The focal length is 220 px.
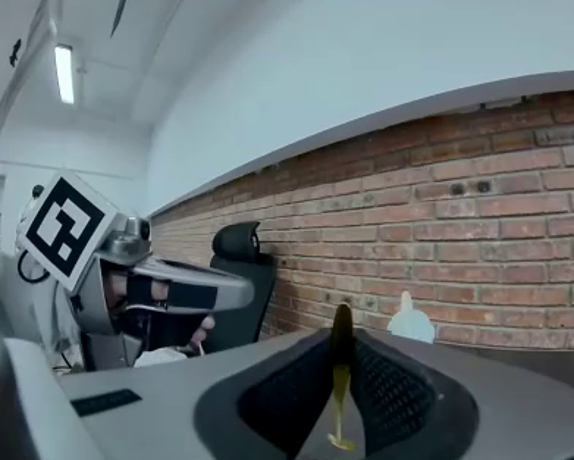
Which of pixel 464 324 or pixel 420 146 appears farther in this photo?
pixel 420 146

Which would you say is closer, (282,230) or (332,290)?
(332,290)

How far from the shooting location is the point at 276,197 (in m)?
1.074

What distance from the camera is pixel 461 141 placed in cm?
45.8

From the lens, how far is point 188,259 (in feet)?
6.802

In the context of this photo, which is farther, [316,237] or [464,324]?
[316,237]

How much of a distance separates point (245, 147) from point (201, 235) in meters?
1.002

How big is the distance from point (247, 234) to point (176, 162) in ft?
5.086

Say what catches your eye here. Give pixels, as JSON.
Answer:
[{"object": "spoon", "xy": [338, 394]}]

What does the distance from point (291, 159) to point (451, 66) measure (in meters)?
0.742

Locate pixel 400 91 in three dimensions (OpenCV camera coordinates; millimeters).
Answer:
(283, -373, 474)

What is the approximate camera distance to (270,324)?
3.604ft

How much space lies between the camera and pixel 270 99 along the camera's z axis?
0.929 meters

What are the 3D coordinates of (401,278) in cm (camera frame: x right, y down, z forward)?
(33.8, 15.2, 59.9)

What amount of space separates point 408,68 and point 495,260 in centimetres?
57.3

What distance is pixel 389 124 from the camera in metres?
0.580

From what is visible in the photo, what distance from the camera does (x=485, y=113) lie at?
1.311 feet

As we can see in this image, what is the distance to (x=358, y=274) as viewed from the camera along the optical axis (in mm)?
716
